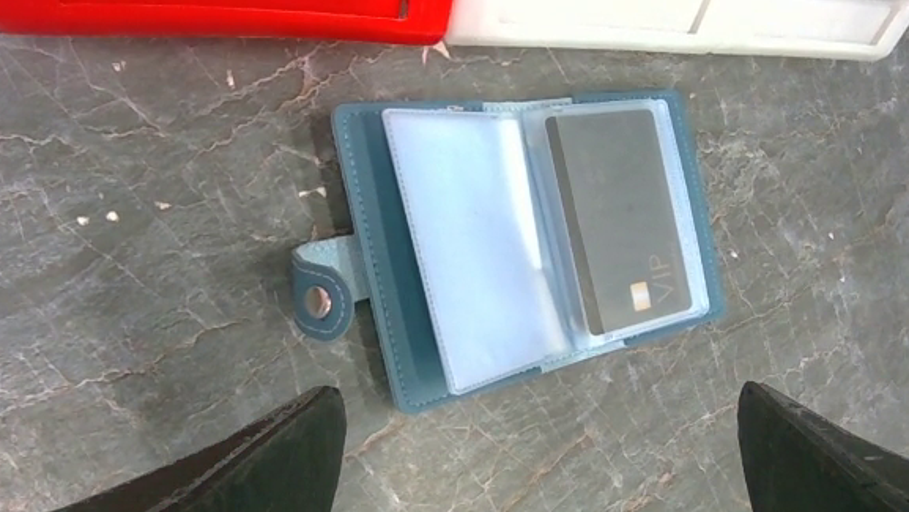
distance camera to the silvery-grey credit card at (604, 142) - 10.6 inches
sideways alignment to the silvery-grey credit card - right: 1.0 inches
